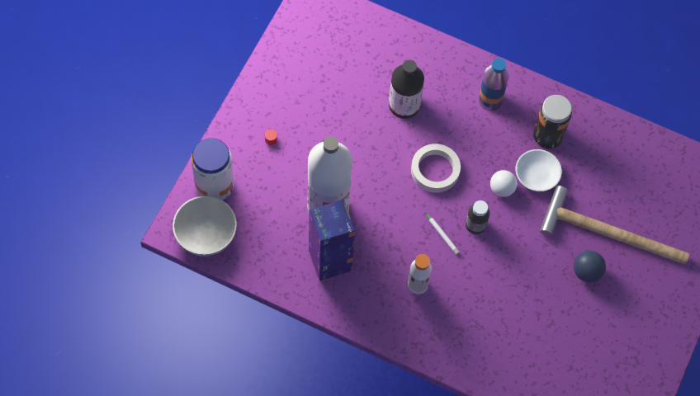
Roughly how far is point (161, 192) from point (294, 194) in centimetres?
109.3

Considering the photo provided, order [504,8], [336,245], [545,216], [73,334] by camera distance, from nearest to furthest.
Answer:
[336,245] < [545,216] < [73,334] < [504,8]

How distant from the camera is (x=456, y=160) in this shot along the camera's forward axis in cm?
322.0

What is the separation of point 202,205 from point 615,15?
1827mm

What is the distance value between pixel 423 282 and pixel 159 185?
136.9 cm

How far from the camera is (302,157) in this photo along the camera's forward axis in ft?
10.626

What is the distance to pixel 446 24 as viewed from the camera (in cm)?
446.8

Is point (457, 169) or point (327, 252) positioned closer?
point (327, 252)

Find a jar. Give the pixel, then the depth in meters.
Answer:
[212,168], 3.055 meters

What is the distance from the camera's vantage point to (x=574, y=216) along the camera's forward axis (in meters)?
3.172

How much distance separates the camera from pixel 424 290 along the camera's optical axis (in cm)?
311.2

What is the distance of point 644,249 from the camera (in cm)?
316.2

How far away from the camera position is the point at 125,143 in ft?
14.028

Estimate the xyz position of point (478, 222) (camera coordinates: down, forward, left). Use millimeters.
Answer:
(51, 3118, -266)

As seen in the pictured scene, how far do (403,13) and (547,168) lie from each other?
4.454ft

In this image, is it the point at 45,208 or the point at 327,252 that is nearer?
the point at 327,252

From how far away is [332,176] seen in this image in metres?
2.956

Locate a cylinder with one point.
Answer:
(271, 137)

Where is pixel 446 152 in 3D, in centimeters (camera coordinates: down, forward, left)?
(-9.8, 322.7, -20.7)
